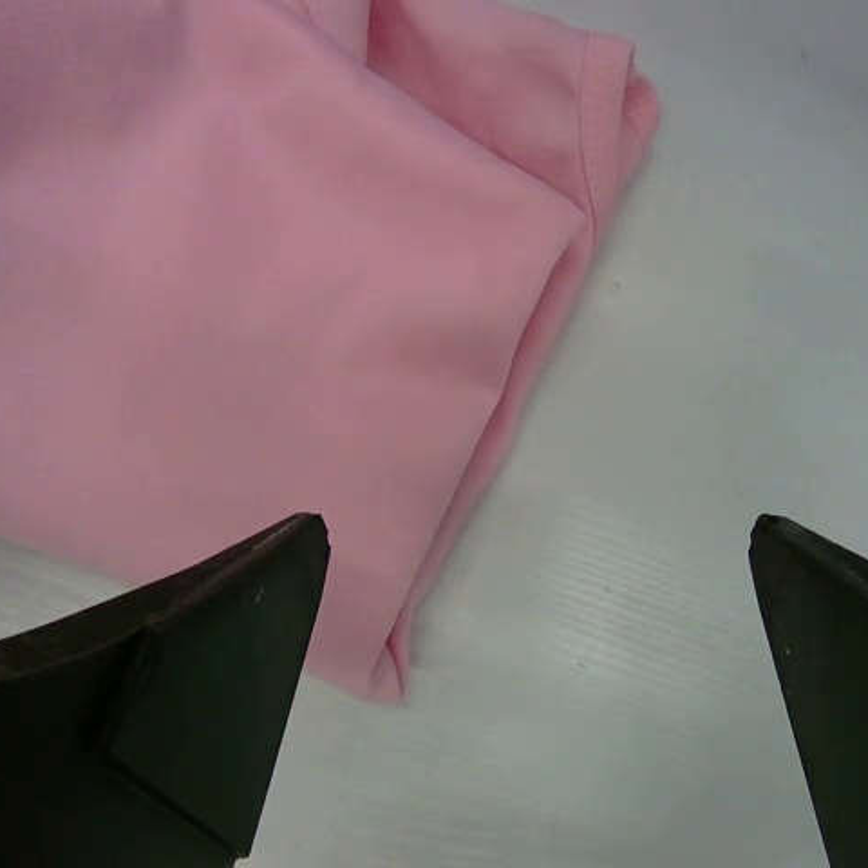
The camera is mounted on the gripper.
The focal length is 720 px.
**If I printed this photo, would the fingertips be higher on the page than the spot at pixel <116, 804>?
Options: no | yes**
yes

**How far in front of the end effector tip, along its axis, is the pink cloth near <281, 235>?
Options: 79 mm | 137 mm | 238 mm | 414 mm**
79 mm

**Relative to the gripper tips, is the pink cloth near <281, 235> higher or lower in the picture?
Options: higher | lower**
higher

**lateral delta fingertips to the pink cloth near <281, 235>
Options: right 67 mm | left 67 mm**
left 67 mm

